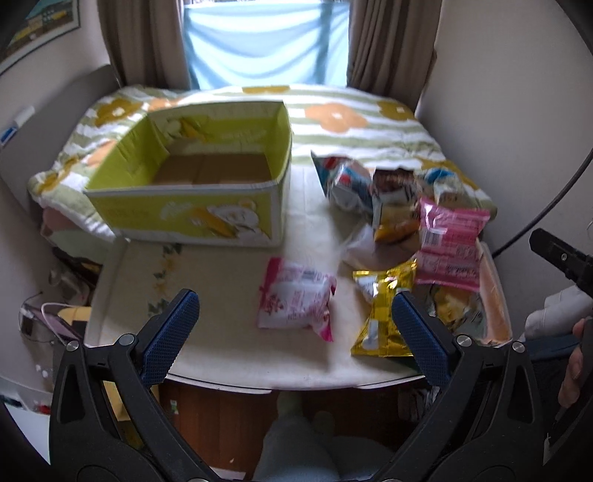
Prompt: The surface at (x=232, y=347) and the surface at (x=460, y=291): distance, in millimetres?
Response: About 301 mm.

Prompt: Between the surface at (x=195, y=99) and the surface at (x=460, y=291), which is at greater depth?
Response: The surface at (x=195, y=99).

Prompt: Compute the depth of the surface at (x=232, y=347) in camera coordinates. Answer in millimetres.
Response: About 251 mm.

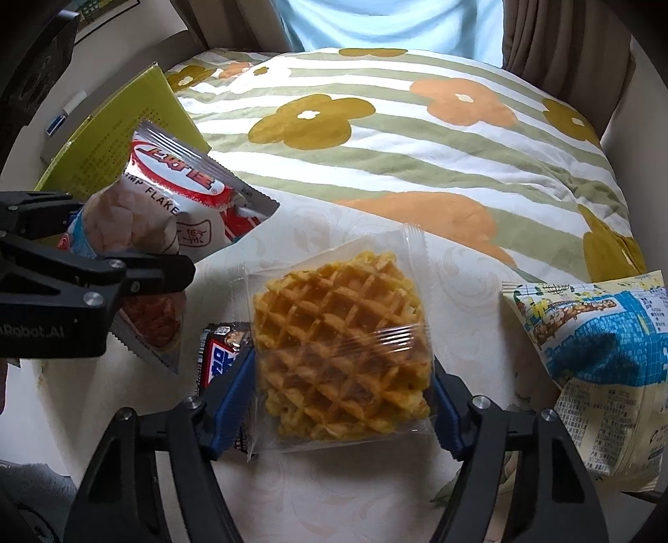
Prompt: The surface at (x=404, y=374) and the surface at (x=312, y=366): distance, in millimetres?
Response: About 36 mm.

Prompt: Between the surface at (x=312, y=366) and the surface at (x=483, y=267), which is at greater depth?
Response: The surface at (x=483, y=267).

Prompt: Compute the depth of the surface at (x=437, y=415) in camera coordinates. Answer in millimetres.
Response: About 82 mm.

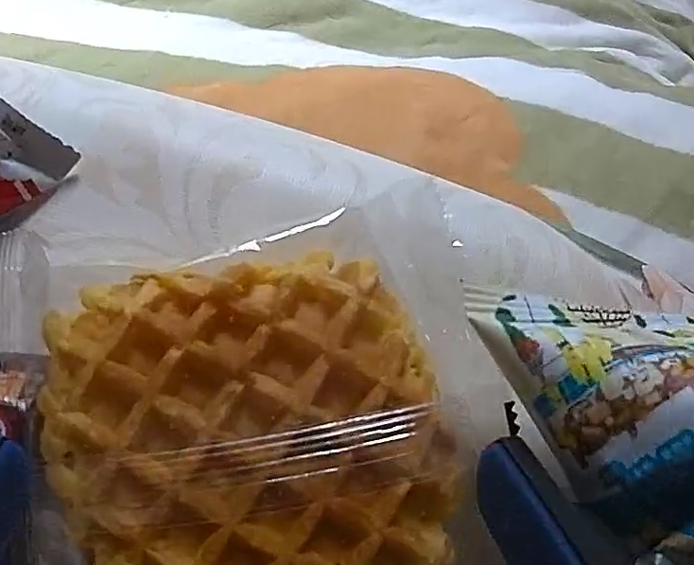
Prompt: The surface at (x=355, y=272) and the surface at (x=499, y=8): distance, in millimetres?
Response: About 445 mm.

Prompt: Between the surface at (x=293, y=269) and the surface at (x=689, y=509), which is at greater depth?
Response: The surface at (x=293, y=269).

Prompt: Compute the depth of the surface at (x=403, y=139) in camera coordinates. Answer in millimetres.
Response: About 330 mm.

